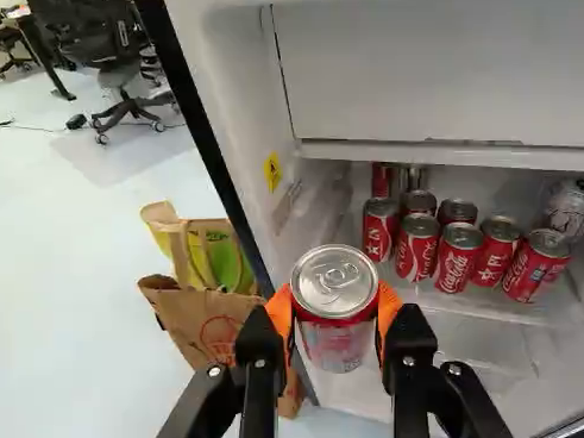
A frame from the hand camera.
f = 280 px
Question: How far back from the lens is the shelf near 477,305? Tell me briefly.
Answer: Roughly 372 millimeters.

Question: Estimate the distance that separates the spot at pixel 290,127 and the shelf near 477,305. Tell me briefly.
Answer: I get 353 millimeters.

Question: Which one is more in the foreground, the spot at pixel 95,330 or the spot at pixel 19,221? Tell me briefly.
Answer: Should be the spot at pixel 95,330.

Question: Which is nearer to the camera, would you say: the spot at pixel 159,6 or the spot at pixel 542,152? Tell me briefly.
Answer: The nearer one is the spot at pixel 159,6.

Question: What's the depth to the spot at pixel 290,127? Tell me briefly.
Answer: Approximately 292 millimeters.

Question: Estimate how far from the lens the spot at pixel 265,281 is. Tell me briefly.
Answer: Depth: 332 millimeters.

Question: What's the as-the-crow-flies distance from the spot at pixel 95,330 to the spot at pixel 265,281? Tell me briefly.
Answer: About 955 millimeters apart.

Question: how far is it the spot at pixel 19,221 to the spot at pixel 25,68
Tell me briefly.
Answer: About 4739 millimeters, straight-line.

